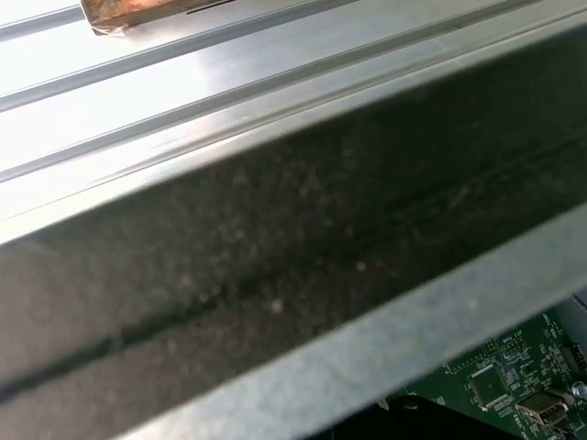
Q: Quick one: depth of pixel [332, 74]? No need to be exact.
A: 0.21 m
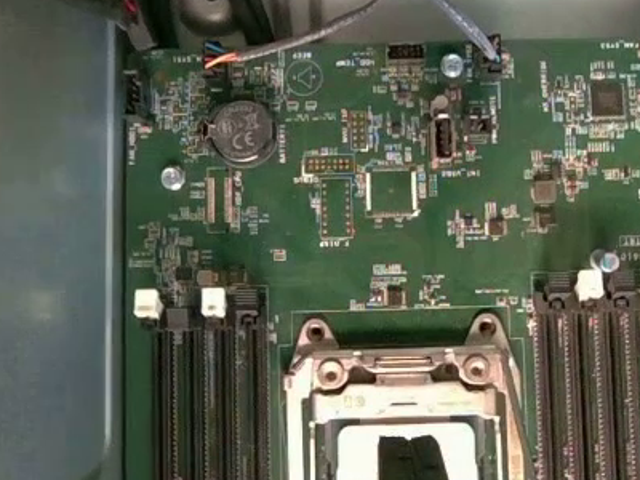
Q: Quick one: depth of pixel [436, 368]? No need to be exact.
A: 0.21 m
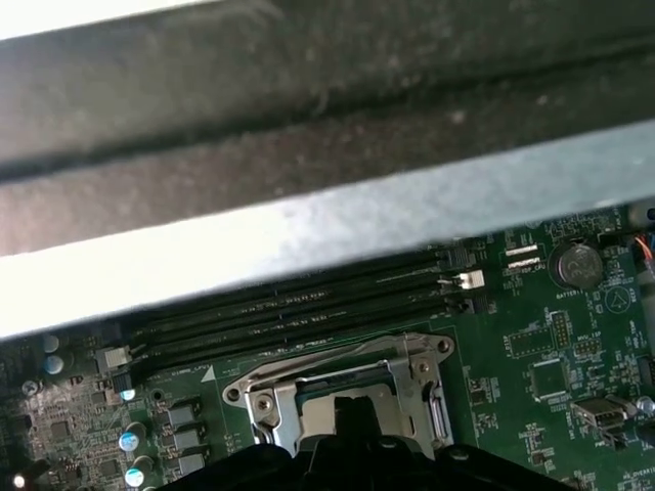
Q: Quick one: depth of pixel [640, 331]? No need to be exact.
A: 0.19 m
